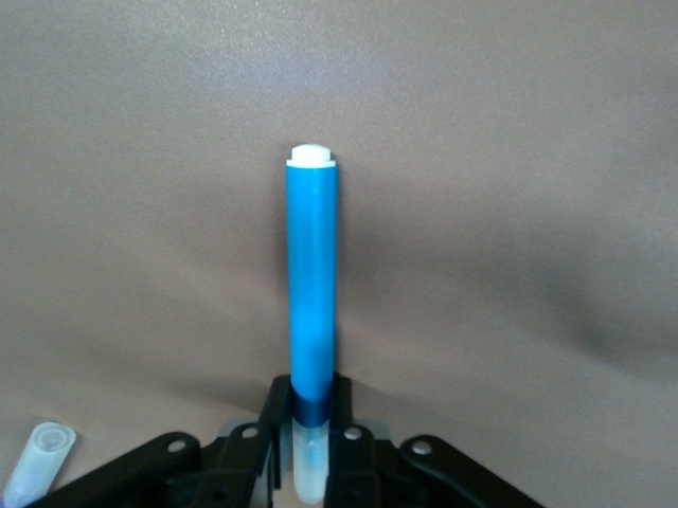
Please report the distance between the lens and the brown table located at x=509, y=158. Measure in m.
0.129
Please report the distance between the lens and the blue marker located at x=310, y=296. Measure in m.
0.131
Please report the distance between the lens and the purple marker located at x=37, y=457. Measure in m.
0.158
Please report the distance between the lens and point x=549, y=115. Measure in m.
0.126
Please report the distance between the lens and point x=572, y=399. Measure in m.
0.151
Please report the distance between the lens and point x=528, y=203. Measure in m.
0.133
